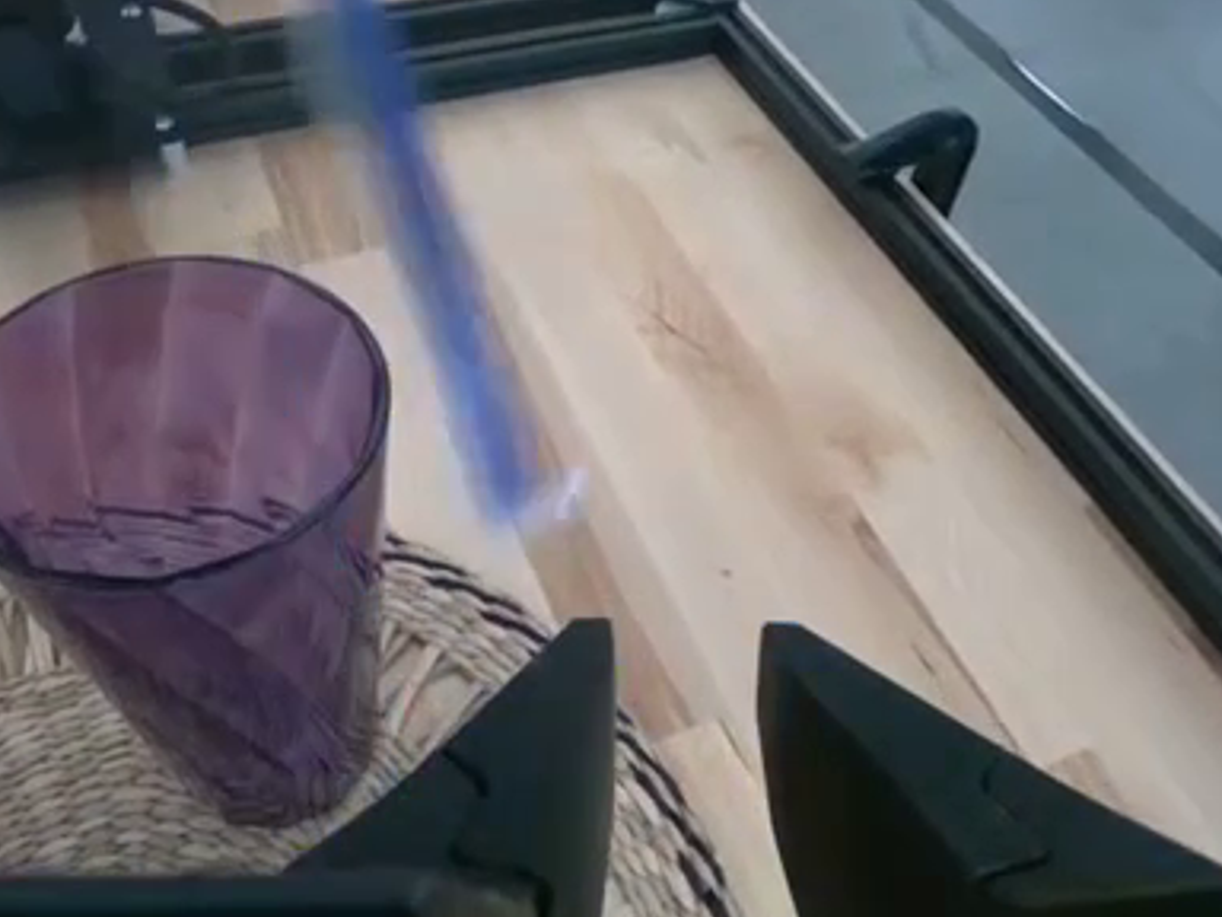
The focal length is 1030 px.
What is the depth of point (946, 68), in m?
2.236
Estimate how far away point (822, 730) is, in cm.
8.3
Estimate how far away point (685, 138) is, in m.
0.541
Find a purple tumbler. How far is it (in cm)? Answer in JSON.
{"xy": [160, 415], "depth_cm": 24.8}
